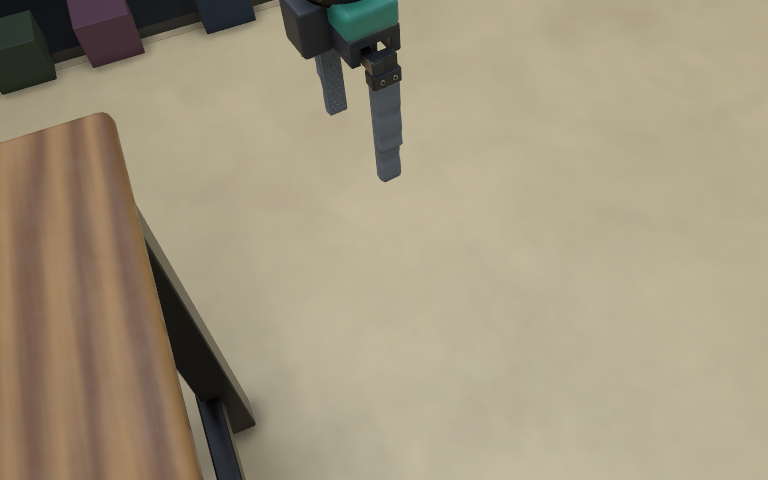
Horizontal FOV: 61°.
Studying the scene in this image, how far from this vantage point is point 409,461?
137.2 centimetres

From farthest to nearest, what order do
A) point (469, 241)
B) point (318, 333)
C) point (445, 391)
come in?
point (469, 241)
point (318, 333)
point (445, 391)

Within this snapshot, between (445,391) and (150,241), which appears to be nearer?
(150,241)

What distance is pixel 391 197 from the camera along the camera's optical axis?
180.2cm

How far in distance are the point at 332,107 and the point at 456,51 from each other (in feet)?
5.586

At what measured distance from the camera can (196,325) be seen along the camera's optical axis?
3.520 ft

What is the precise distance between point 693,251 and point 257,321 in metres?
1.102

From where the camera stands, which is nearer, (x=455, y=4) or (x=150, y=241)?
(x=150, y=241)

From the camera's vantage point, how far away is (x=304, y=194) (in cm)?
182.7

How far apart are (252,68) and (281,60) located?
10.0 cm

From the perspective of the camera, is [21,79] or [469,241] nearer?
[469,241]

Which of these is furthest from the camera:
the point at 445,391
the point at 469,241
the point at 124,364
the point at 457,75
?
the point at 457,75

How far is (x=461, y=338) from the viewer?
60.40 inches

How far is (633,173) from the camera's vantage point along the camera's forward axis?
1.801 meters

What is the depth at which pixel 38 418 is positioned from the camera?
570mm

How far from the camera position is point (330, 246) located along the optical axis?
5.626 feet

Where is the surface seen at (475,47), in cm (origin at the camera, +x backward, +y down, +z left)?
(-216.2, -63.9, -30.4)

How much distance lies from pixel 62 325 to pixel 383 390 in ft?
3.066

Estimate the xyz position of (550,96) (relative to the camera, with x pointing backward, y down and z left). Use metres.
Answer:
(-2.002, -0.441, -0.512)

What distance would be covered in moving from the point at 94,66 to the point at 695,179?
1.928 meters

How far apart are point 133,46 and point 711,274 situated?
1913mm

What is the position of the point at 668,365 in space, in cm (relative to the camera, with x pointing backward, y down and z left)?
(-146.4, 28.2, -63.9)

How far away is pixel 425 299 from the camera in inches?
63.09
